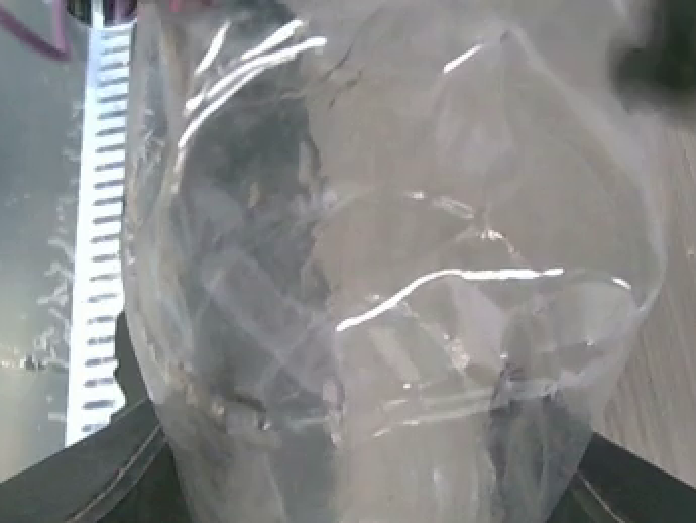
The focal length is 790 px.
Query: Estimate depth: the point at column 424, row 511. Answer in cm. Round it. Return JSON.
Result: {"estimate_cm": 8}
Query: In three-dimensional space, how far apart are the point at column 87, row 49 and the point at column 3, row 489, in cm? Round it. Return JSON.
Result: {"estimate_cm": 43}
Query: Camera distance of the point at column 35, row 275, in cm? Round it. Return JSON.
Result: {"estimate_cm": 41}
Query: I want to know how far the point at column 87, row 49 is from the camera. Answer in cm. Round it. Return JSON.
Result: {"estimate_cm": 47}
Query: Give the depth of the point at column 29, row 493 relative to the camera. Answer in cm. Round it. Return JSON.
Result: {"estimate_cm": 8}
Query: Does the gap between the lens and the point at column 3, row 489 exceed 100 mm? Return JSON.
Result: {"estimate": false}
